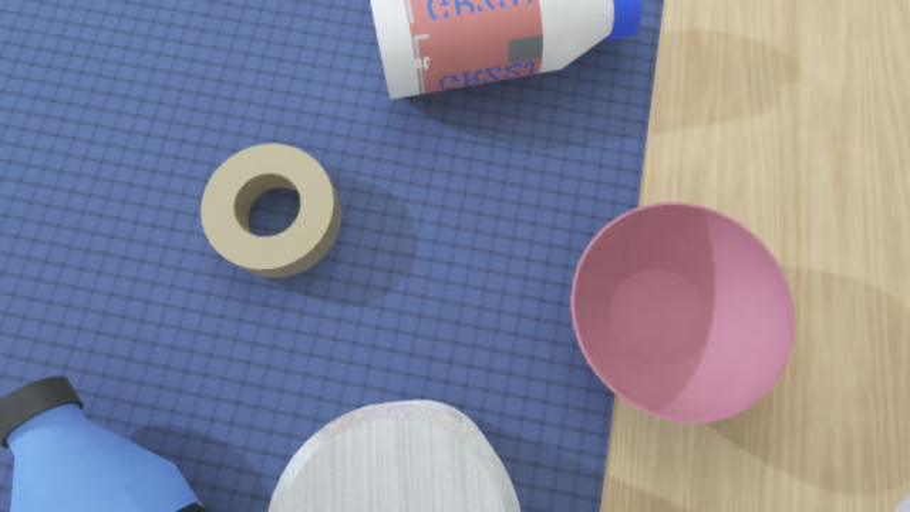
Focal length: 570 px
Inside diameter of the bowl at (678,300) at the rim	9.2 cm
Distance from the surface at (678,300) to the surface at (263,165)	21.0 cm
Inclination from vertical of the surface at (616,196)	90°
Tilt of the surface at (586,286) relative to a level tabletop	51°
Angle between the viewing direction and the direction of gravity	14°
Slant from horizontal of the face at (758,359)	56°
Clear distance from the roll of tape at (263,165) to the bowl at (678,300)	11.6 cm
